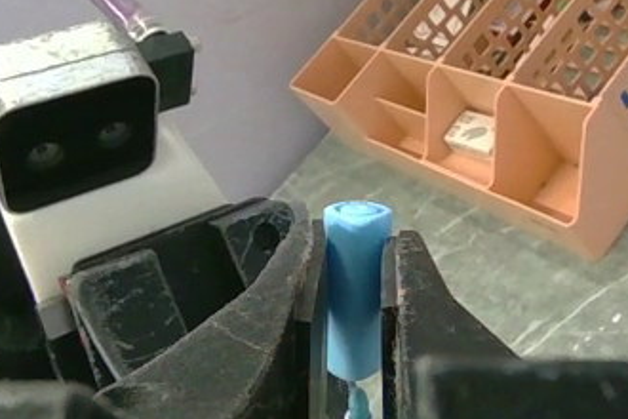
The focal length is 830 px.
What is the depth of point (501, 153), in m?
0.579
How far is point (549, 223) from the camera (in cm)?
54.2
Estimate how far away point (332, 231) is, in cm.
14.5
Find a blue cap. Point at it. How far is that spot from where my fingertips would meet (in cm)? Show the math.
Where the fingertips would meet: at (365, 249), depth ≈ 14.9 cm
Blue cap: at (356, 219), depth ≈ 14.4 cm
Ahead = object depth − fingertip depth = 14.4 − 14.9 = -0.5 cm
Right of the fingertips ≈ -0.1 cm
Down from the fingertips ≈ -0.6 cm
Straight-line distance = √(ahead² + right² + down²) = √((-0.5)² + (-0.1)² + (-0.6)²) = 0.8 cm
